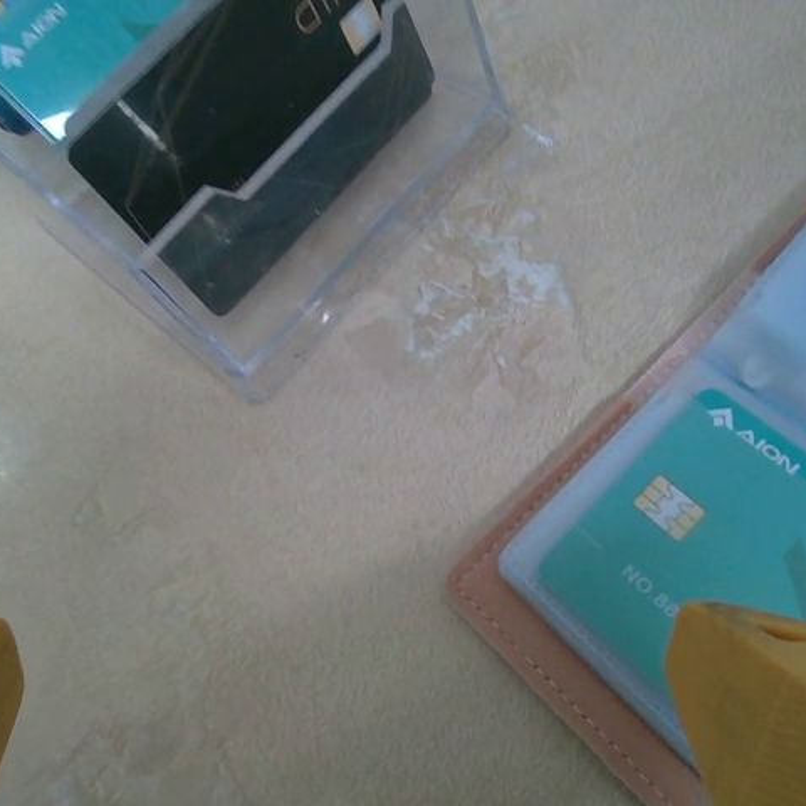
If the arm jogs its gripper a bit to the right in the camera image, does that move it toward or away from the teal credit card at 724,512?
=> Toward.
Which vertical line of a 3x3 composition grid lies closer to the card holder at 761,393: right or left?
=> Right.
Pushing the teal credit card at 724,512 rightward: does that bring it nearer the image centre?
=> No.
